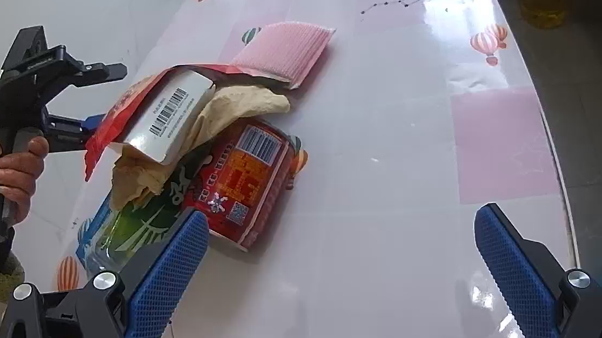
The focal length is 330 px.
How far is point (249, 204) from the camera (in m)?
0.21
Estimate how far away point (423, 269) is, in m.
0.17
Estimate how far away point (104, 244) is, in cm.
21.1
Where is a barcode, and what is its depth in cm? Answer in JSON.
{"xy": [254, 141], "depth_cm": 22.5}
